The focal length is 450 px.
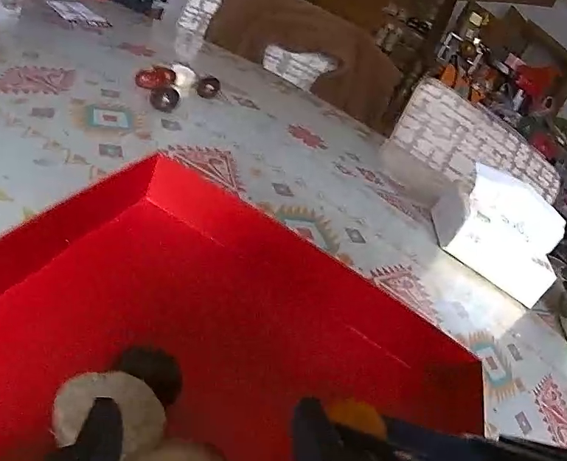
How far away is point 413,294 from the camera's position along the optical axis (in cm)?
34.5

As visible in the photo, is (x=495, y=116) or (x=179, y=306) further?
(x=495, y=116)

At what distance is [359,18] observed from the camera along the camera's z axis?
3513 mm

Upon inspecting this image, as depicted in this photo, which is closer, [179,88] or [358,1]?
[179,88]

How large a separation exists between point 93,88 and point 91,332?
28.5 cm

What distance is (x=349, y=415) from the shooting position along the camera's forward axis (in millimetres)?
177

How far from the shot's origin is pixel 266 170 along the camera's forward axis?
39.2 cm

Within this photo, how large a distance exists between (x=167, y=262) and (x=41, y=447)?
0.407ft

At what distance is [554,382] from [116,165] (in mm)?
429

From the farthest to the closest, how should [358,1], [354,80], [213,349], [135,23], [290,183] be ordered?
[358,1] → [354,80] → [135,23] → [290,183] → [213,349]

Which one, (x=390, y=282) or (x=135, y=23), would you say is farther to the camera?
(x=135, y=23)

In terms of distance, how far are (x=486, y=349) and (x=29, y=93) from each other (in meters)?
0.43

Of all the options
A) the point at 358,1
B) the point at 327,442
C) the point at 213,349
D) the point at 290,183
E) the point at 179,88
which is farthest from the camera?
the point at 358,1

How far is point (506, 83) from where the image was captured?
2.81 metres

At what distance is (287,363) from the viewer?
0.22 metres

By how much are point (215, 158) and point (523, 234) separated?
1.081ft

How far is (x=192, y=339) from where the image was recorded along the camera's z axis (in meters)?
0.20

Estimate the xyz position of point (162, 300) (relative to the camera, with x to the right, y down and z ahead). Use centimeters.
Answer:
(-5.8, 3.4, 21.2)

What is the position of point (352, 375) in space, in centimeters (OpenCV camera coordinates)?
(3.9, 7.7, 23.4)

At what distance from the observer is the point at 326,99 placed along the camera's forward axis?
894mm

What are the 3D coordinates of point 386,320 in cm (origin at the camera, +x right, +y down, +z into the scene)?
(6.1, 5.0, 25.6)

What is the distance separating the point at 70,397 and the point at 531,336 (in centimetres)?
43.9

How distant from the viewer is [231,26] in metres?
0.88
